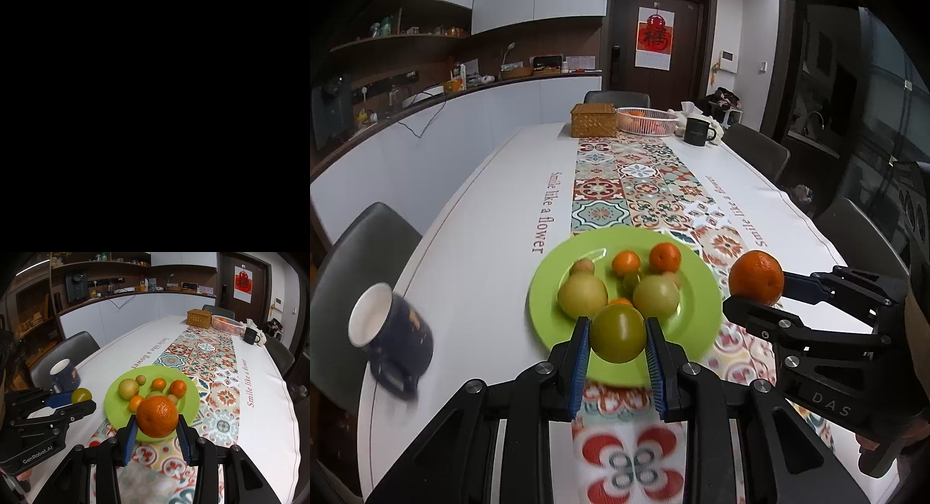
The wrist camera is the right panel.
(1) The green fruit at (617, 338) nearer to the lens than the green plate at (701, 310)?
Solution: Yes
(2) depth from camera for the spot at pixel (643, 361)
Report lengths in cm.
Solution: About 21.0cm
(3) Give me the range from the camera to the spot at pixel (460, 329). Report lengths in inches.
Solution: About 9.1in
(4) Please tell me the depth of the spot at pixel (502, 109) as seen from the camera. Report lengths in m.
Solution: About 1.403m
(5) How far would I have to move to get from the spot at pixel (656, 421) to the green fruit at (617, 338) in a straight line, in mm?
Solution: About 141mm
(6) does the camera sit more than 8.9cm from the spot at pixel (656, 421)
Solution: Yes
